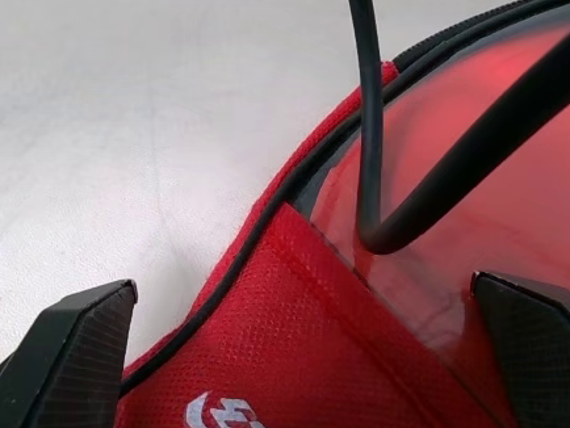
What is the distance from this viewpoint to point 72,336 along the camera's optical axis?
69mm

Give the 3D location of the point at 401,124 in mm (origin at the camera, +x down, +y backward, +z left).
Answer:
(-21, -124, -27)

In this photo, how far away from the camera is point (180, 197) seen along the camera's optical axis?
0.441 ft

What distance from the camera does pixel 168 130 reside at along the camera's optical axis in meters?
0.146

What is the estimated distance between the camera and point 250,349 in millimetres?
96

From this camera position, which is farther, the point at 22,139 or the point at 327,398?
the point at 22,139

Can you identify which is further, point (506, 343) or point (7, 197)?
point (7, 197)

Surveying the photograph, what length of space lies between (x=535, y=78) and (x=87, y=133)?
11.8 cm

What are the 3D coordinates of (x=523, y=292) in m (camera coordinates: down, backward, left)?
(0.013, -0.086, -0.039)

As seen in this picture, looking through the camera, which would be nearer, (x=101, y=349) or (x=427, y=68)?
(x=101, y=349)

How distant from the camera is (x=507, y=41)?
13.8 cm

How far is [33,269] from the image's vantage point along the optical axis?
4.81 inches

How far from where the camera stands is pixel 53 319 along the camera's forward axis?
0.237ft

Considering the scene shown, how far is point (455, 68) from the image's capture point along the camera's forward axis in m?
0.133

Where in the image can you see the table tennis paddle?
(518, 225)

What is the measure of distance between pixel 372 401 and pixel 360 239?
32 mm

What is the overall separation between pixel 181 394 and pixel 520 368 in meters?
0.058
